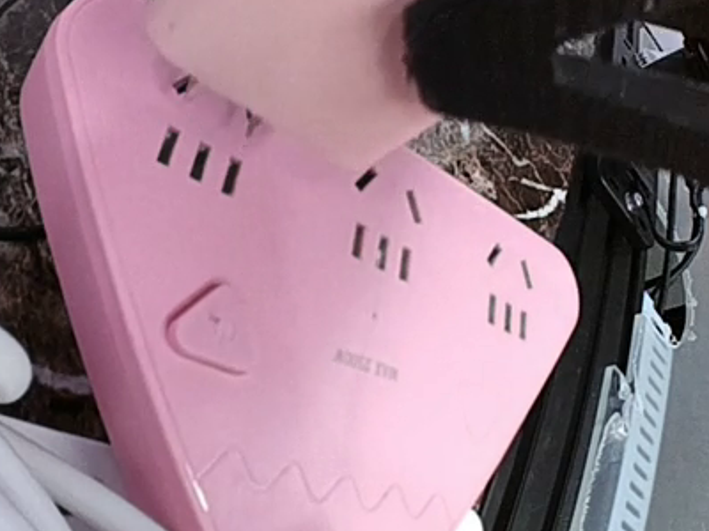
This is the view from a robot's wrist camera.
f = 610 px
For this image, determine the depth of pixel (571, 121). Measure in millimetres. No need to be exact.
64mm

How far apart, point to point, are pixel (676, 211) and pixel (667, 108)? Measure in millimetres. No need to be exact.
386mm

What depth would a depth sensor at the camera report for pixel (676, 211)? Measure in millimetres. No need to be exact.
395mm

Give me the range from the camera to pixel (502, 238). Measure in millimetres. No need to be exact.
152mm

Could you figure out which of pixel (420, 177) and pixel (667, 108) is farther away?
pixel (420, 177)

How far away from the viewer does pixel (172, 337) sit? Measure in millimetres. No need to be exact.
89mm

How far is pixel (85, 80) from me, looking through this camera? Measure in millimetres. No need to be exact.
90mm

